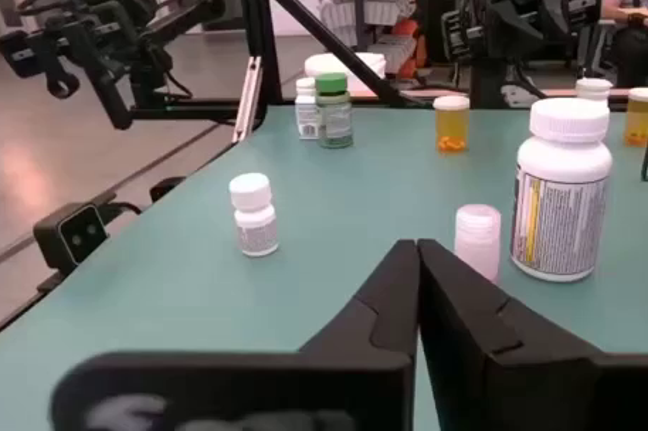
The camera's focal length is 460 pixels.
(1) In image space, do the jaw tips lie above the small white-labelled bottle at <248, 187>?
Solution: No.
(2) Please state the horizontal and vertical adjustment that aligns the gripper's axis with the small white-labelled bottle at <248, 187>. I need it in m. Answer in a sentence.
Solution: To center the small white-labelled bottle at <248, 187> on the tool axis, the gripper moves 0.112 m left and 0.087 m down.
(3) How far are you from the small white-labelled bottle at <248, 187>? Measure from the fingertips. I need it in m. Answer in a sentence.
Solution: The small white-labelled bottle at <248, 187> is located 0.295 m from the end effector's fingertips.
